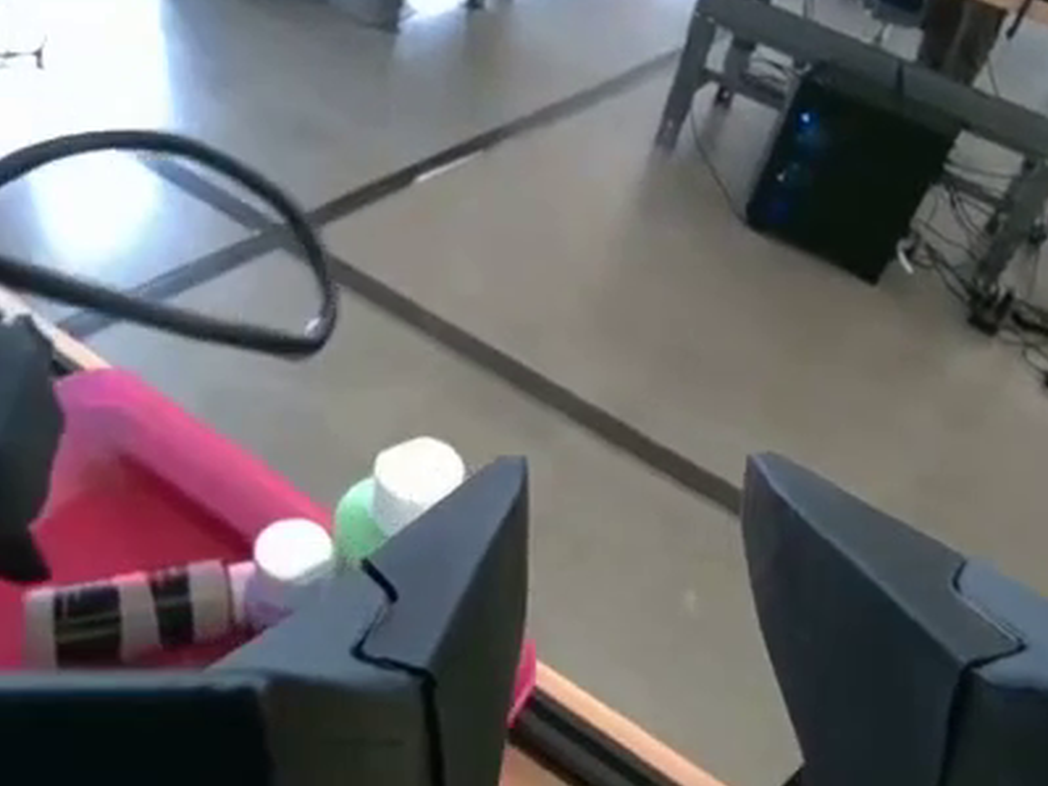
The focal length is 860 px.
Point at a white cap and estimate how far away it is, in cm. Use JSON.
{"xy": [416, 466], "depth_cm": 26.7}
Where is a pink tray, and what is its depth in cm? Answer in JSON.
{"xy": [166, 500], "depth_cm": 42.2}
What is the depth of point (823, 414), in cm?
205.9
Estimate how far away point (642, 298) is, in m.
2.257
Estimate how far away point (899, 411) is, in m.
2.141
